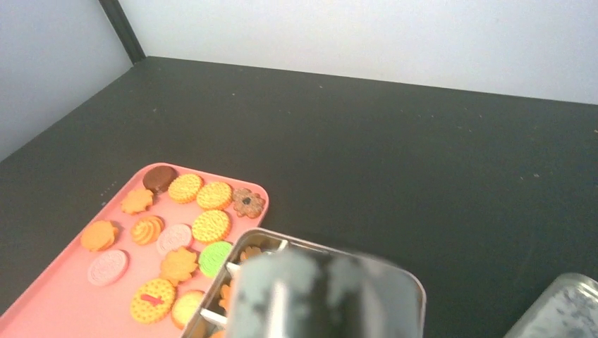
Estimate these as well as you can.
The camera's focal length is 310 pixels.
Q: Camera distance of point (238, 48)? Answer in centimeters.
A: 67.3 cm, roughly.
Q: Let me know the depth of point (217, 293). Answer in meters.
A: 0.286 m or so.
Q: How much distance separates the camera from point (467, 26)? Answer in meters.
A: Depth: 0.470 m.
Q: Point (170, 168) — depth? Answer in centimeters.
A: Its depth is about 44.8 cm.
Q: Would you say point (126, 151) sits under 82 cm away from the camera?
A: Yes
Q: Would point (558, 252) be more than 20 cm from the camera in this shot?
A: Yes
